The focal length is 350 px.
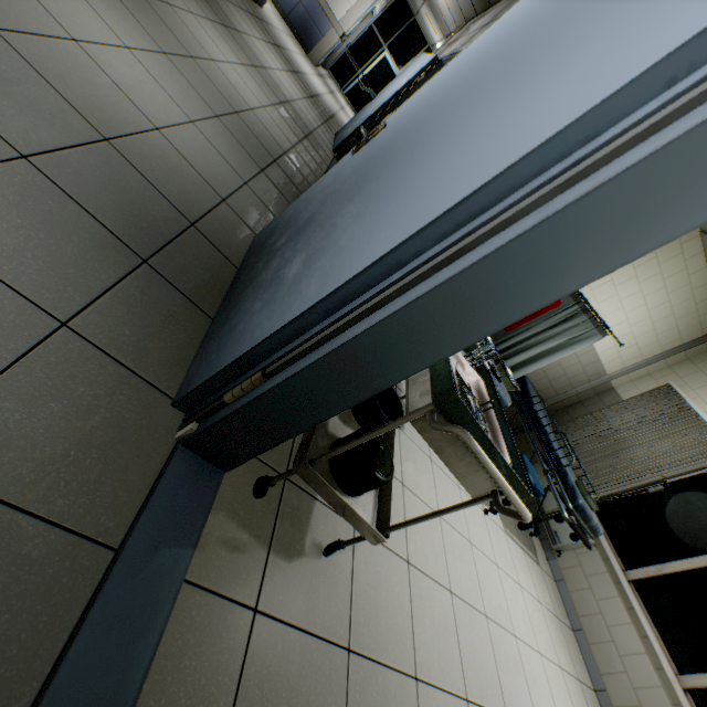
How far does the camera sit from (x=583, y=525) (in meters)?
3.56

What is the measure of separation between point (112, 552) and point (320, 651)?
851 mm

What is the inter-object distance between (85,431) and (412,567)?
182 cm

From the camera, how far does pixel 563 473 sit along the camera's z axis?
3643mm

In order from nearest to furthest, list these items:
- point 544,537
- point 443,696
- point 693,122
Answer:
1. point 693,122
2. point 443,696
3. point 544,537

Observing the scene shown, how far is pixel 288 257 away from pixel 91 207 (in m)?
0.82

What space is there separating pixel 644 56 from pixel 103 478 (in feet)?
5.25

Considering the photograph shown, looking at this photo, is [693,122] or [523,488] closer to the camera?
[693,122]

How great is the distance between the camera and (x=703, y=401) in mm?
4684

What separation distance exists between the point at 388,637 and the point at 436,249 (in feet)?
5.66

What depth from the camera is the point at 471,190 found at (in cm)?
79

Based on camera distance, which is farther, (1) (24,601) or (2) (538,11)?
(2) (538,11)

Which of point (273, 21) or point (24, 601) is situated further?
point (273, 21)

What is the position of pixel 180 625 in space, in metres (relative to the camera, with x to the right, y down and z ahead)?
(-0.48, 0.76, 0.99)

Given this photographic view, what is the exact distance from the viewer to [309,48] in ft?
32.5

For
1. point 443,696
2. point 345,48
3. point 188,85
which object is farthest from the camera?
point 345,48

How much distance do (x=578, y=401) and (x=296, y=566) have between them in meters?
5.87

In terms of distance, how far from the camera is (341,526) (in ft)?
5.65

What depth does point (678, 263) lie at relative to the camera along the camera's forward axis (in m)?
4.34

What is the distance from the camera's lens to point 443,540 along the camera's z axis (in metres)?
2.51

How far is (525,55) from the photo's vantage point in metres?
1.11

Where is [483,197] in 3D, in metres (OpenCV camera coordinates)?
(0.29, -0.35, 0.79)

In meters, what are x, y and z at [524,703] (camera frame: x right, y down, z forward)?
(1.12, 2.30, 2.33)
